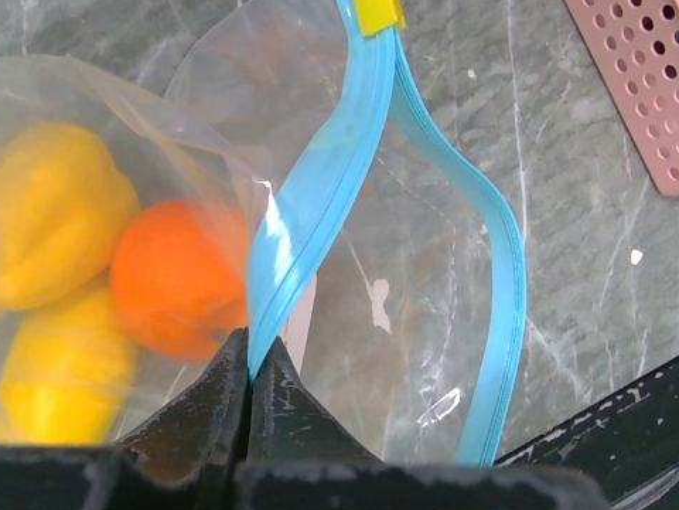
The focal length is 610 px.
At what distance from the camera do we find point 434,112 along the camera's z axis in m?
0.381

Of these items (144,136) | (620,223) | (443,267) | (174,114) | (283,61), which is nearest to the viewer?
(144,136)

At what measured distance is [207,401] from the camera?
3.78 inches

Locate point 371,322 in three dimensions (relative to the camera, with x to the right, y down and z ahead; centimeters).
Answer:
(1.8, 4.0, 36.7)

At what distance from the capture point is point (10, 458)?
32mm

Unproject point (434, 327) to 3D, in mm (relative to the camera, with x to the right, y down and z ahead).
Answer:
(57, 45, 377)

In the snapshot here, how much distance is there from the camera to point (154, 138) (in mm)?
303

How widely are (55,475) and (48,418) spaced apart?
25.1 centimetres

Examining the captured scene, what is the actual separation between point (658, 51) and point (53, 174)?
33.0cm

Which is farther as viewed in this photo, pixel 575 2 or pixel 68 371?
pixel 575 2

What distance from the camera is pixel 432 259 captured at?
1.240ft

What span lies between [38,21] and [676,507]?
49.2 cm

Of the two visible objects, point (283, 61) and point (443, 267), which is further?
point (443, 267)

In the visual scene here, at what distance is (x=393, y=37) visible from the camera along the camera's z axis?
143 millimetres

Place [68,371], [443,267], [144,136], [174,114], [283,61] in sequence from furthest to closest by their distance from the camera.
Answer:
[443,267] → [283,61] → [174,114] → [144,136] → [68,371]

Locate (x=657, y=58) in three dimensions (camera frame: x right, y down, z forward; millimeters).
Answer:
(177, -109, 360)

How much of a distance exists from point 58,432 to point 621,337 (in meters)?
0.343

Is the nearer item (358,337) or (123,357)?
(123,357)

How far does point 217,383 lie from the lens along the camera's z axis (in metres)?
0.104

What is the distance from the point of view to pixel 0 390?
263 mm

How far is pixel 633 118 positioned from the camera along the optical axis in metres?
0.401

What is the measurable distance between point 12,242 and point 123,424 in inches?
3.63

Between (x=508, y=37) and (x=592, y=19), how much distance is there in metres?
0.049
